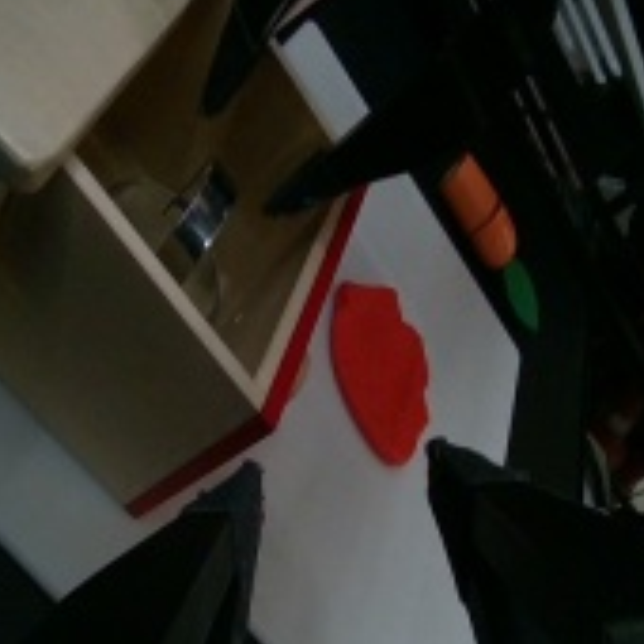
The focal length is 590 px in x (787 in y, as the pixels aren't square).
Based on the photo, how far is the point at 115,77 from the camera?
171 millimetres

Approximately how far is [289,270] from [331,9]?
0.31m

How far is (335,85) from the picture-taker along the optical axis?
0.47 meters

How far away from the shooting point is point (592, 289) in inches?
27.74

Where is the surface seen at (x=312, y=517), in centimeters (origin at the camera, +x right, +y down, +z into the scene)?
(-0.5, 7.7, 30.7)

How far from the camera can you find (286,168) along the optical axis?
0.912ft

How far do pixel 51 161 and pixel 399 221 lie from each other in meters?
0.34

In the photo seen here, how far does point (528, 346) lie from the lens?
0.54 metres

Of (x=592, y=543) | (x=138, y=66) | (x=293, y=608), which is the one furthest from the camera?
(x=293, y=608)

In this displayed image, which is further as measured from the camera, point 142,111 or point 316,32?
point 316,32

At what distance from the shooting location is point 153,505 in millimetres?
234

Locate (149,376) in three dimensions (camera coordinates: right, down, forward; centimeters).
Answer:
(-5.7, 1.4, 19.8)

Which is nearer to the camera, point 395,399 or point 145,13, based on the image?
point 145,13

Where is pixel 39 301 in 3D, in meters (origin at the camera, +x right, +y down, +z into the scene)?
(-0.093, -0.005, 0.197)

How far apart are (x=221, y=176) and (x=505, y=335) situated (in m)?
0.34

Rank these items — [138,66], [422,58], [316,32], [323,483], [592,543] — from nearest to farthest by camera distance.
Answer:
[592,543] < [138,66] < [323,483] < [316,32] < [422,58]

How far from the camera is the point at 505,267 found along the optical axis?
558 mm

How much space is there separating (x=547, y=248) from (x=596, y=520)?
600 mm

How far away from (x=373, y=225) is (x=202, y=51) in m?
0.20

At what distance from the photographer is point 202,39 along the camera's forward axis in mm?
264

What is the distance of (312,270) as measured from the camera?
229 millimetres

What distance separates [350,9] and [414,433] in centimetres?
29.7
